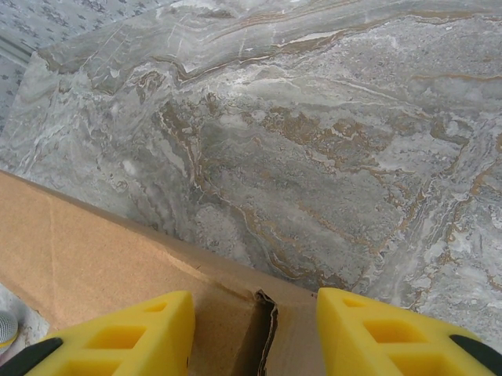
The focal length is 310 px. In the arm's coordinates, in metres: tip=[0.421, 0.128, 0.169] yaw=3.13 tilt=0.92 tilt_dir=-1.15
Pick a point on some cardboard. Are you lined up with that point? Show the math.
Cardboard: pixel (79, 262)
Spot straight below the gripper: (255, 304)
Error right in the image ≈ -0.078 m
Error up in the image ≈ 0.017 m
Image right, in the arm's axes = (cos(yaw), sin(yaw)) = (cos(3.13), sin(3.13)) = (-1.000, 0.012)
Image up, in the arm's axes = (-sin(yaw), cos(yaw)) = (-0.012, -1.000)
Move = error right · image right + error up · image up = -0.078 · (-1.000, 0.012) + 0.017 · (-0.012, -1.000) = (0.078, -0.018) m
Target = tip + move = (0.421, 0.128) + (0.078, -0.018) = (0.499, 0.110) m
Distance to move = √(0.078² + (-0.018)²) = 0.080 m
Lined up (within 0.02 m)? 0.080 ≥ 0.02, so no
